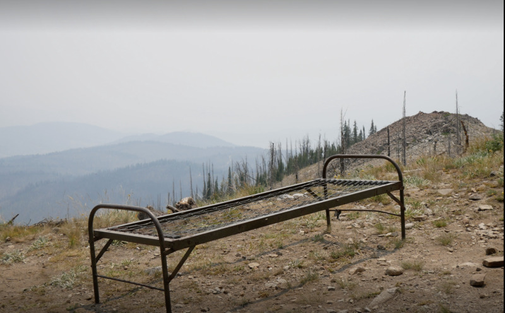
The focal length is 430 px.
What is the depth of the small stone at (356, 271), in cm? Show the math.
Edges: (348, 272), (364, 268)
True span ≈ 16.2 cm
Apparent span = √((364 − 348)² + (272 − 268)²) = 16 px
Depth = focal length × true span ÷ apparent span = 430 × 16.2 ÷ 16 = 435.4 cm
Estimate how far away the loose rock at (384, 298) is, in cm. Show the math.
Edges: (367, 306), (397, 288)
True span ≈ 27.5 cm
Apparent span = √((397 − 367)² + (306 − 288)²) = 35 px
Depth = focal length × true span ÷ apparent span = 430 × 27.5 ÷ 35 = 337.9 cm
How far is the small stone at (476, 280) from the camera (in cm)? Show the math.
Edges: (469, 280), (484, 280)
True span ≈ 11.6 cm
Apparent span = 484 − 469 = 15 px
Depth = focal length × true span ÷ apparent span = 430 × 11.6 ÷ 15 = 332.5 cm
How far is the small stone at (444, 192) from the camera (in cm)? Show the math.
Edges: (437, 191), (452, 190)
True span ≈ 23.2 cm
Apparent span = √((452 − 437)² + (191 − 190)²) = 15 px
Depth = focal length × true span ÷ apparent span = 430 × 23.2 ÷ 15 = 665.1 cm
